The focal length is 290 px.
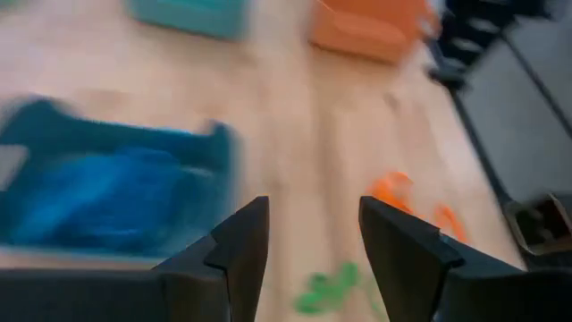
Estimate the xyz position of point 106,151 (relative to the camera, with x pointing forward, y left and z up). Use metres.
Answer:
(0.231, 0.146, 0.010)

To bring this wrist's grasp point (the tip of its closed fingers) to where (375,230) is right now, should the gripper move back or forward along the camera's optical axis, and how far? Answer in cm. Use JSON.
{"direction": "back", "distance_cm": 1.8}

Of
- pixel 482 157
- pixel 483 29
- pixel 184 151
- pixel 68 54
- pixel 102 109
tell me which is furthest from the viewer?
pixel 483 29

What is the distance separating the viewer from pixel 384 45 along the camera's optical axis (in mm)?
355

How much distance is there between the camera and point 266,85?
12.66 inches

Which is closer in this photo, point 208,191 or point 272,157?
point 208,191

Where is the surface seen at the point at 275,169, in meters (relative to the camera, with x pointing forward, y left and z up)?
(0.266, 0.012, -0.005)

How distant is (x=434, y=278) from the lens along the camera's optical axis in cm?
6.2

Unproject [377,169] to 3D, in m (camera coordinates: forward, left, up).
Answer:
(0.287, -0.088, -0.006)

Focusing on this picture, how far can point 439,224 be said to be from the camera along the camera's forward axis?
0.265 meters

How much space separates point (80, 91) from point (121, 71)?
44 mm

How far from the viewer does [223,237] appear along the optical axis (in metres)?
0.072

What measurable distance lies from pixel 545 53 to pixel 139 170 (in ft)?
9.890

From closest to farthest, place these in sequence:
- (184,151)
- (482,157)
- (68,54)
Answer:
(184,151) < (68,54) < (482,157)

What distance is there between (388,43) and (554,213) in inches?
9.51

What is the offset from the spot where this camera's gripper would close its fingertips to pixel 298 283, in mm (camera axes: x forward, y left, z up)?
(108, 2, -71)

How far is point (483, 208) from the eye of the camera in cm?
28.5

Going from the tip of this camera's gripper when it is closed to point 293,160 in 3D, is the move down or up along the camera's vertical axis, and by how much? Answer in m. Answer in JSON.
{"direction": "up", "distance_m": 0.022}

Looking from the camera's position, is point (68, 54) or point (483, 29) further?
point (483, 29)

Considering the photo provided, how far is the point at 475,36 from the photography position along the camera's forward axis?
21.91 inches

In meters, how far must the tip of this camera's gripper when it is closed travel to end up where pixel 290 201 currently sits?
0.143

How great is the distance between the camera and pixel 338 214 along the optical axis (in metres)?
0.253

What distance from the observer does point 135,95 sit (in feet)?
0.927

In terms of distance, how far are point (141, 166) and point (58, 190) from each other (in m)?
0.061

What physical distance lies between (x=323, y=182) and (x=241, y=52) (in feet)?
0.620

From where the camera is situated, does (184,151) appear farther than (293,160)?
No

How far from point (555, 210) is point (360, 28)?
0.312 meters
